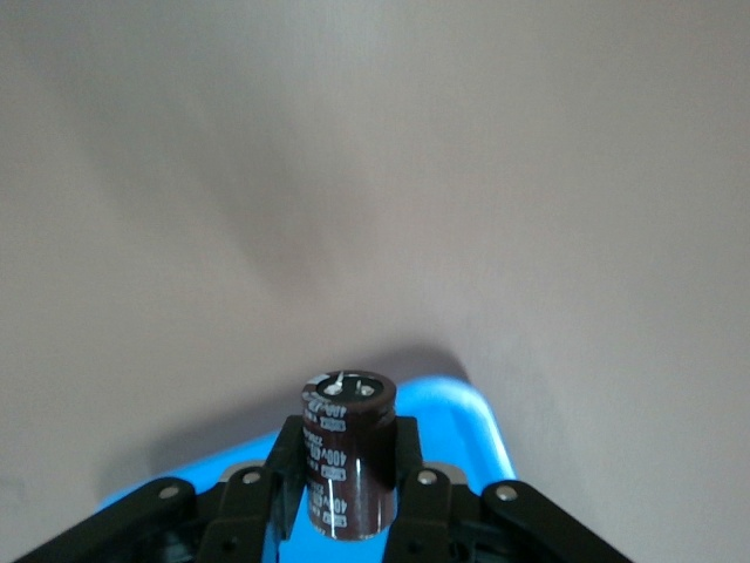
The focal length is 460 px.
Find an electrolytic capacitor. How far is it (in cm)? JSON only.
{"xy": [347, 450], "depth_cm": 13.1}
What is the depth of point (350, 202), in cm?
26.5
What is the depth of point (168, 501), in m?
0.11
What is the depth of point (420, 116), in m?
0.26
